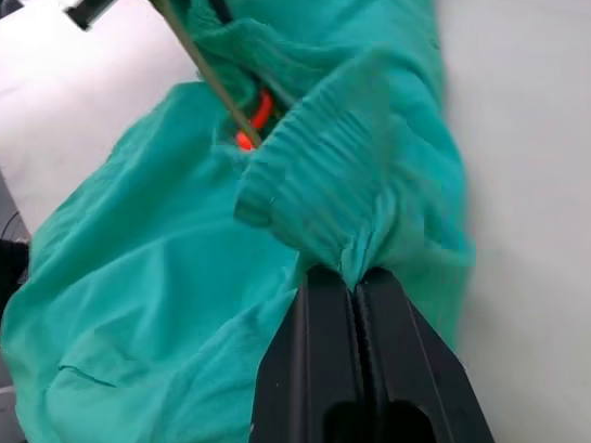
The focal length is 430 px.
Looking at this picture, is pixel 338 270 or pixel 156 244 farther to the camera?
pixel 156 244

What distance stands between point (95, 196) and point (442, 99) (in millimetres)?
204

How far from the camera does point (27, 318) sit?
0.182 meters

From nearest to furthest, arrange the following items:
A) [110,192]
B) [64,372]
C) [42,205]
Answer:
[64,372]
[110,192]
[42,205]

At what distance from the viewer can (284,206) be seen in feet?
0.278

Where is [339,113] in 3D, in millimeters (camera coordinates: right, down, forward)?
(10, -24, 94)

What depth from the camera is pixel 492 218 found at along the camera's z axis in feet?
0.676

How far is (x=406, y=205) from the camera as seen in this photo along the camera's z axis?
0.093 m

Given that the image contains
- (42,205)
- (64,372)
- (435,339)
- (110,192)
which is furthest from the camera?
(42,205)

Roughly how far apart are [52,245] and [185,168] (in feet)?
0.247

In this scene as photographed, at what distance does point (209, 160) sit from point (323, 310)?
0.154 meters

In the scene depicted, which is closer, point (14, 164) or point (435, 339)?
point (435, 339)

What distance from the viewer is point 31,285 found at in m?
0.189

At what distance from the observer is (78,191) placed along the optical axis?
0.763 feet

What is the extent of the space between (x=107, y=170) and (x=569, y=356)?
0.231 metres

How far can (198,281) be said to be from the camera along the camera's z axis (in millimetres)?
175

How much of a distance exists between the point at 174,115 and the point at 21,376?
13.3 cm

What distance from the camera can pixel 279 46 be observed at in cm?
20.4

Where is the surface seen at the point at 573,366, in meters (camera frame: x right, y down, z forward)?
(0.107, 0.056, 0.161)

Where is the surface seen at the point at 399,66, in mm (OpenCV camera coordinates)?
(57, -84, 234)

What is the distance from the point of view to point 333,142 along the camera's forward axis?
9.1 centimetres

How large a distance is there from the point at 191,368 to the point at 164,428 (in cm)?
1.5
